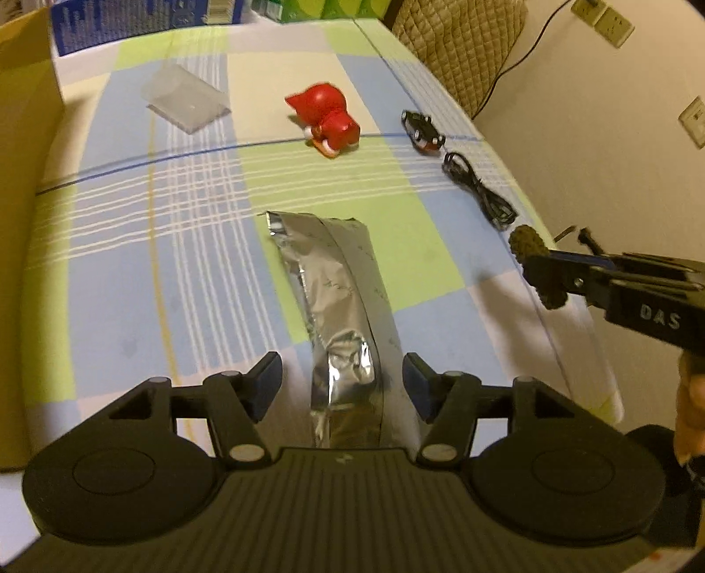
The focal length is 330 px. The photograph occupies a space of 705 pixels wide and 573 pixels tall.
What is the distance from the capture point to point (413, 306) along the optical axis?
0.776 ft

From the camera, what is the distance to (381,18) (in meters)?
0.490

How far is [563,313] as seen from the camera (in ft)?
0.930

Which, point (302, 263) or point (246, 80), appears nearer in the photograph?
point (302, 263)

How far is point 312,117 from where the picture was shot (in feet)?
0.868

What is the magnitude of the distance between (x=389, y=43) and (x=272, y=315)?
488 millimetres

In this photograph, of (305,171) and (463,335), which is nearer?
(463,335)

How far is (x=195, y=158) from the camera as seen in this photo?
240 millimetres

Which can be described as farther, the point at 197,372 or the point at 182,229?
the point at 182,229

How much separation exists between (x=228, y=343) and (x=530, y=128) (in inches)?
36.31

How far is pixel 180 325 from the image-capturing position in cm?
18.4

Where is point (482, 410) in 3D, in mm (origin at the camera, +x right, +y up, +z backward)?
(41, -39, -86)

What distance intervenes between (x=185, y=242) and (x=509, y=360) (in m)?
0.264

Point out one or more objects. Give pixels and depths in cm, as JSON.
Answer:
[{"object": "silver foil pouch", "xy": [339, 309], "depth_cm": 14.5}, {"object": "checked tablecloth", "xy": [132, 247], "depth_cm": 19.4}]

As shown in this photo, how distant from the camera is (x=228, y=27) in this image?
0.342 meters

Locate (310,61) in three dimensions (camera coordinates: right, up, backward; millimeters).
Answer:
(-41, 272, -346)

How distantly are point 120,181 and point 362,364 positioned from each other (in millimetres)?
231

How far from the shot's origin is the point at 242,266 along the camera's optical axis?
213 millimetres
